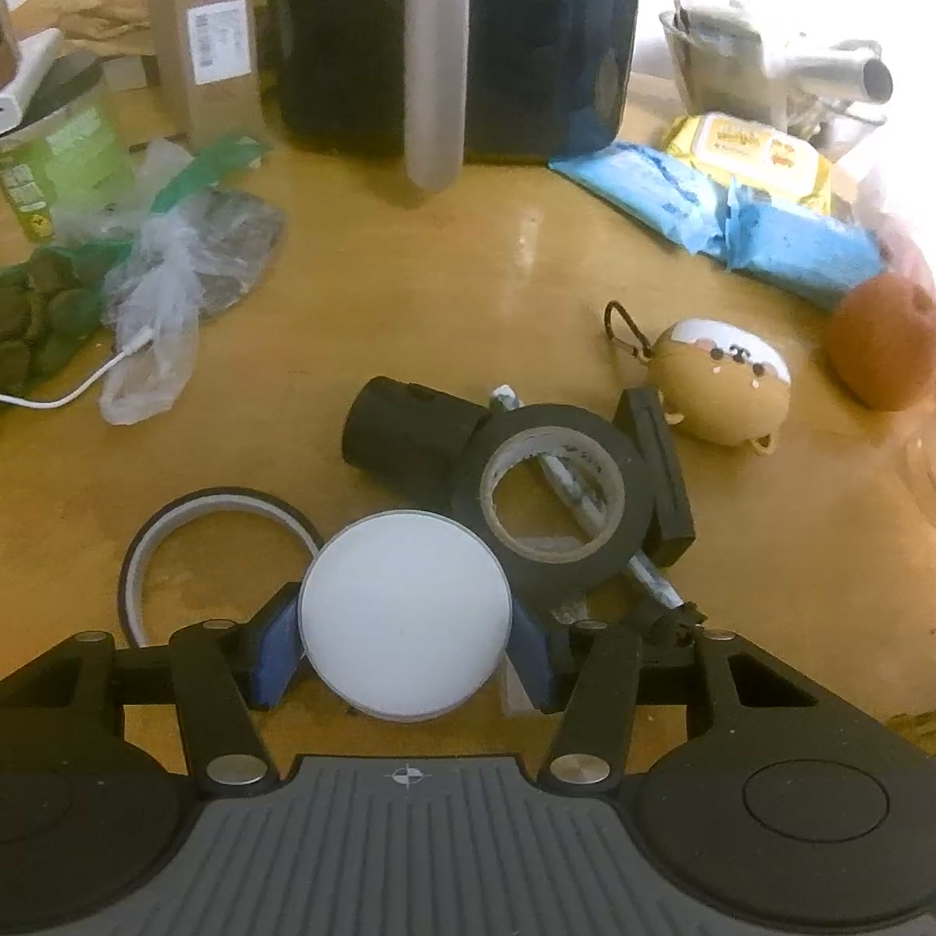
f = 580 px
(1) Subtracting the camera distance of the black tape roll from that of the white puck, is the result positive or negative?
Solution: Negative.
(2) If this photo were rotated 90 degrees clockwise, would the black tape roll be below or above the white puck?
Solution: Below.
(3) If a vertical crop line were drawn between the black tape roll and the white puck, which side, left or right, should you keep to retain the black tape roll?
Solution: Right.
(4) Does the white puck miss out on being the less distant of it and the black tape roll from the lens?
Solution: No.
